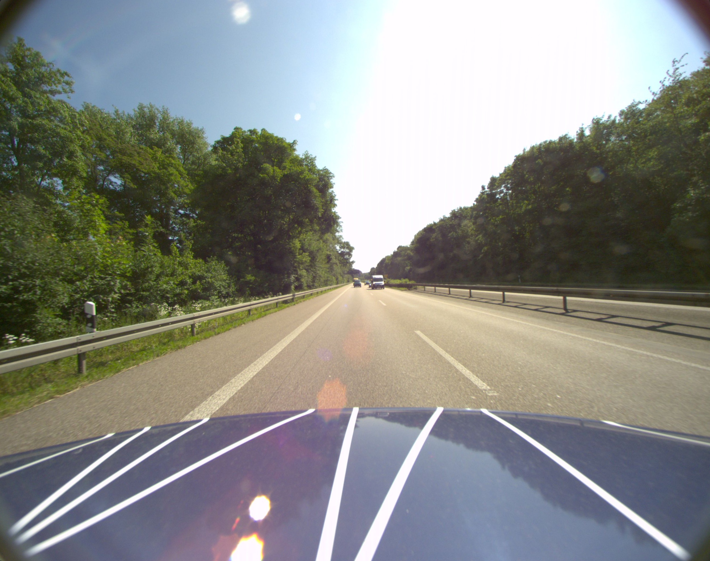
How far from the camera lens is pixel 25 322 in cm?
492

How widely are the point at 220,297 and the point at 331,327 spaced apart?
6527mm

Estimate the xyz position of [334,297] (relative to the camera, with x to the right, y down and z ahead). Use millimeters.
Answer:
(-2237, 1437, 26026)

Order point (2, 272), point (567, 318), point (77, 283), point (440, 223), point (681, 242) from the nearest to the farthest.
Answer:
point (2, 272), point (77, 283), point (567, 318), point (681, 242), point (440, 223)

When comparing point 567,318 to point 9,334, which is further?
point 567,318

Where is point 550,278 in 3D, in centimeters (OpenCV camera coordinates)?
(2319, -59, 2980)

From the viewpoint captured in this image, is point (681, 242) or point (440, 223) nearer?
point (681, 242)

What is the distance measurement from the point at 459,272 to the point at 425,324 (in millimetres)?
53762

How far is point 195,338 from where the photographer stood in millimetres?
7650

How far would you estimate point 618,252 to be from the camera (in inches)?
898

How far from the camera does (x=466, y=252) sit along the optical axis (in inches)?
2105

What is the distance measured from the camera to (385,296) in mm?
24443

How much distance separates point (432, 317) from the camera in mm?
10612

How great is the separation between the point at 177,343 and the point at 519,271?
147 ft

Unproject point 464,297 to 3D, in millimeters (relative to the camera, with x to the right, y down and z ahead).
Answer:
(7905, 1057, 18256)

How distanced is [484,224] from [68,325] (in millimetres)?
44540

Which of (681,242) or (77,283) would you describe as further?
(681,242)

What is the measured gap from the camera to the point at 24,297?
4.97 m

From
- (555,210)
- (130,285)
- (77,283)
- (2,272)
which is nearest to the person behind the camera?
(2,272)

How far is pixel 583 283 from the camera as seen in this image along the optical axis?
22.9 meters

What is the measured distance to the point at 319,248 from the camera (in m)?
34.8

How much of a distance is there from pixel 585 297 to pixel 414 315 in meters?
5.86

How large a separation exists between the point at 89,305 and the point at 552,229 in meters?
43.0
